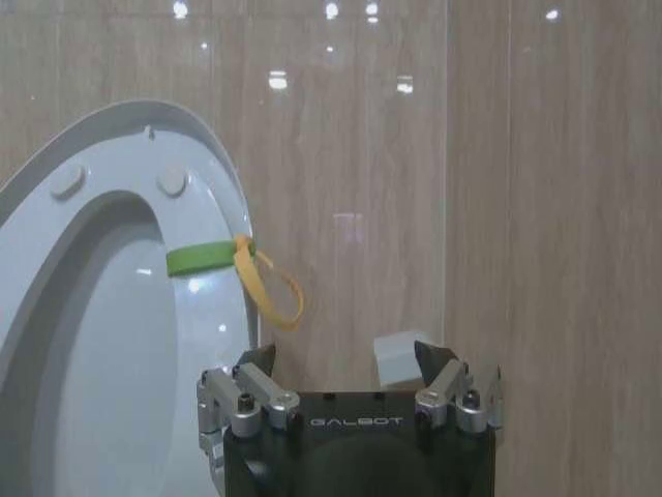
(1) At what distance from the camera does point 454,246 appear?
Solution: About 64 cm.
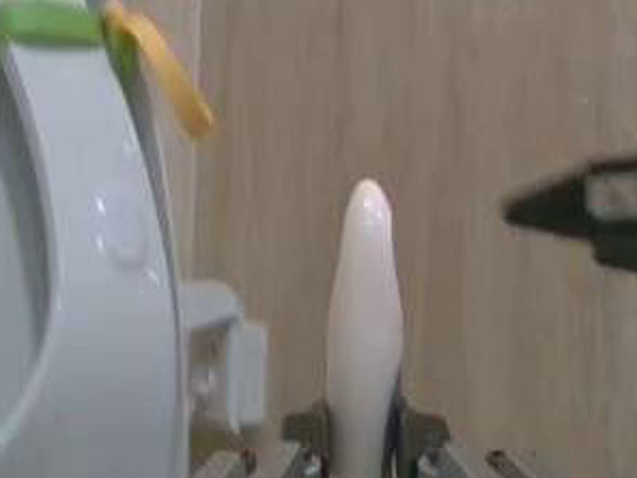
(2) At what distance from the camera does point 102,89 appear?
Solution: About 51 cm.
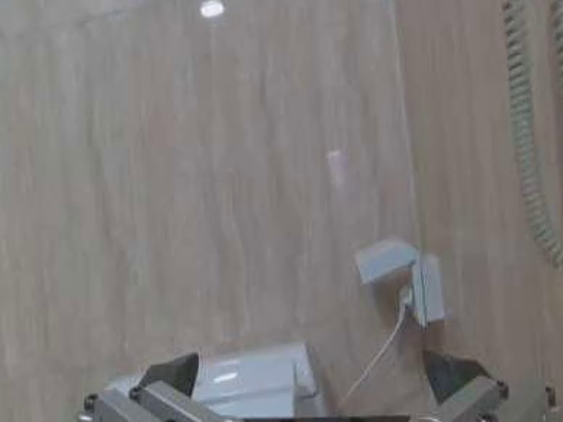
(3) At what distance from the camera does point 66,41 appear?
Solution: About 111 cm.
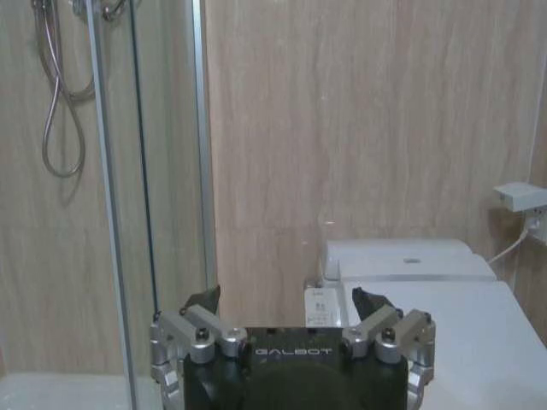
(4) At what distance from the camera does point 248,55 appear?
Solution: About 92 cm.
